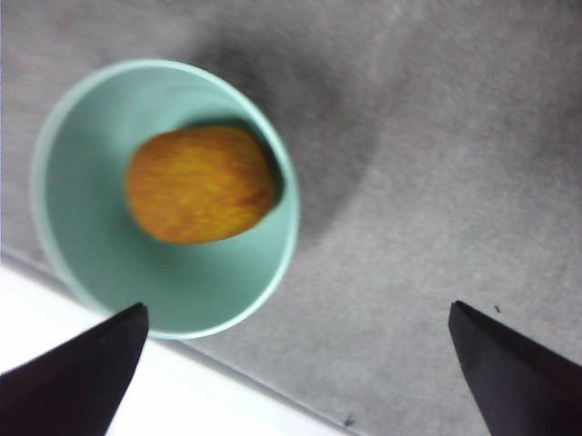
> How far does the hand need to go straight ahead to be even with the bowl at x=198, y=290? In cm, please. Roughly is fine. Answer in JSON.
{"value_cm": 7}
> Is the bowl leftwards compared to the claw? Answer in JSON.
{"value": true}
